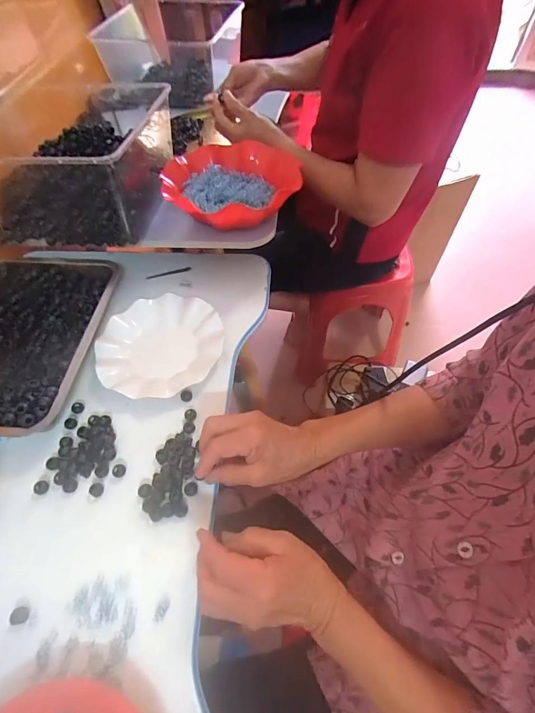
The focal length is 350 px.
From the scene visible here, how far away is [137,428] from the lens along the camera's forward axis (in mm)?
465

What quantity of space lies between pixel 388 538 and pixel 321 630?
112 mm

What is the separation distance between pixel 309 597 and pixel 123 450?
27.2 centimetres

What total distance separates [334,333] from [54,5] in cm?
118.6

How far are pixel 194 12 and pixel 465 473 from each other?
1.242 meters

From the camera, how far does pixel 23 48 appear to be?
105.0 cm

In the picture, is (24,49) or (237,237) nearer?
(237,237)

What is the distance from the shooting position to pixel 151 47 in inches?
33.64

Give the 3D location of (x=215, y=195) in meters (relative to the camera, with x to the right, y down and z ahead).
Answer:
(-0.084, -0.261, 0.574)

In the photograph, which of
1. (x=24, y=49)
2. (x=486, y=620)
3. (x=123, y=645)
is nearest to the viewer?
(x=486, y=620)

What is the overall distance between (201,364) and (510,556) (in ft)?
1.294

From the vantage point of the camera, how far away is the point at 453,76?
0.618 meters

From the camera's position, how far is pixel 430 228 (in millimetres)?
1239

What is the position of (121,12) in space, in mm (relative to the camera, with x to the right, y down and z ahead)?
(-345, -815, 837)

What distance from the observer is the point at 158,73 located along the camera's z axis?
936mm

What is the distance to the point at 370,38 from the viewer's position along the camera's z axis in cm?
52.1

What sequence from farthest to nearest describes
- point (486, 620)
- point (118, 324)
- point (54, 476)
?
point (118, 324), point (54, 476), point (486, 620)

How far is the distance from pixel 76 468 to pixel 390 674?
38.1 centimetres

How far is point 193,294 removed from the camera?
0.594m

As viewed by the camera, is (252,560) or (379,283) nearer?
(252,560)

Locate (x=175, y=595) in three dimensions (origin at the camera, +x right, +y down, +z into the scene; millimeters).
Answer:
(-94, 245, 362)

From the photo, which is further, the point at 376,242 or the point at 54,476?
the point at 376,242

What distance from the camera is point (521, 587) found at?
0.256 meters
